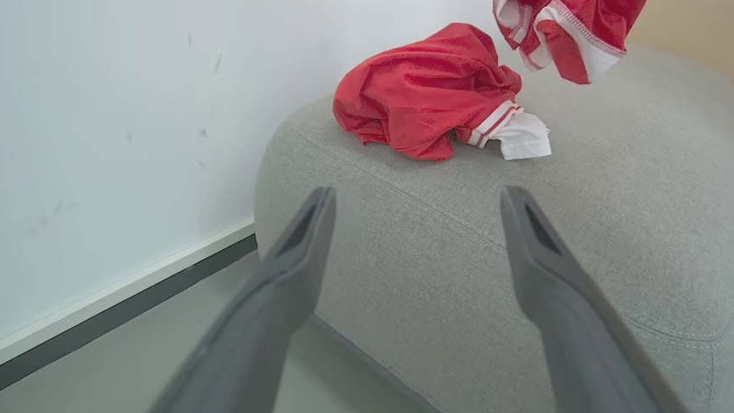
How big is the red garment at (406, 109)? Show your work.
Physical size ≈ 18.3 cm
Opposite edges: (353, 132), (507, 68)
Apparent size = √((507 - 353)² + (132 - 68)²) = 167 px
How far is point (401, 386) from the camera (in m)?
0.50
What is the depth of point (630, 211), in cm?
40.9
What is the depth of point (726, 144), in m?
0.60
